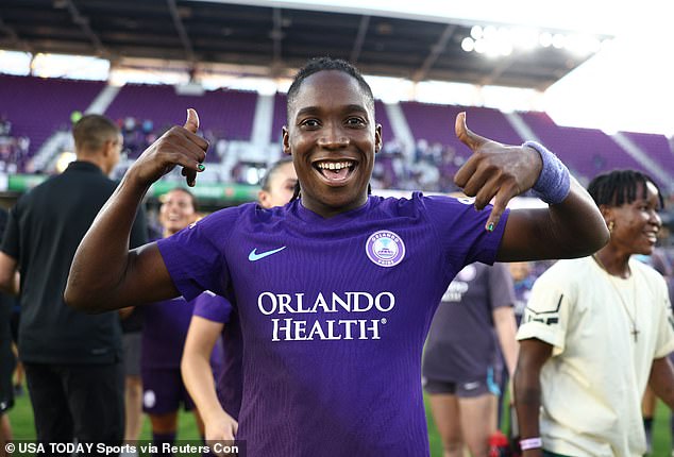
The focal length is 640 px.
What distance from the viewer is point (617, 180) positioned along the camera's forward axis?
2785 millimetres

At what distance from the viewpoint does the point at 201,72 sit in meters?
28.6

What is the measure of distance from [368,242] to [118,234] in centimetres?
63

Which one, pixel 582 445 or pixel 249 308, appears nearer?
pixel 249 308

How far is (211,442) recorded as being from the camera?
240 centimetres

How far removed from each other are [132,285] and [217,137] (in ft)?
72.0

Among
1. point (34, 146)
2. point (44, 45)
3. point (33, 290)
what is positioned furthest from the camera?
point (44, 45)

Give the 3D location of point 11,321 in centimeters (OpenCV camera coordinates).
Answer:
(-224, 64, 437)

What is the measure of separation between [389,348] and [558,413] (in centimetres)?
125

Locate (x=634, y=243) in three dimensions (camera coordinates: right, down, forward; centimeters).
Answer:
(124, 6, 266)

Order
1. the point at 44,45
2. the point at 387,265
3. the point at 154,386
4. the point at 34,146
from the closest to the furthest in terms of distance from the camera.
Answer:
the point at 387,265 < the point at 154,386 < the point at 34,146 < the point at 44,45

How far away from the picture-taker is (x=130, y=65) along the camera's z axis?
28.2 meters

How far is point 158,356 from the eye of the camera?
14.1 feet

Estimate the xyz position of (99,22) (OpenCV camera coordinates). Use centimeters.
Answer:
(-906, -784, 2422)

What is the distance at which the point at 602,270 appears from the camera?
2.62 metres

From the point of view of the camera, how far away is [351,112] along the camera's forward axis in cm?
170

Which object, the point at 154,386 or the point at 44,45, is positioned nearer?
the point at 154,386

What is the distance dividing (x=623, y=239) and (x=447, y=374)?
6.46ft

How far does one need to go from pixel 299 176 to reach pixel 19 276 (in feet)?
8.37

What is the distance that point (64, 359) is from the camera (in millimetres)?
3266

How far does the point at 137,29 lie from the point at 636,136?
21222mm

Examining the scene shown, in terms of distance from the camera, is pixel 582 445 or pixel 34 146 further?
pixel 34 146

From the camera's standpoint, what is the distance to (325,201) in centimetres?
171
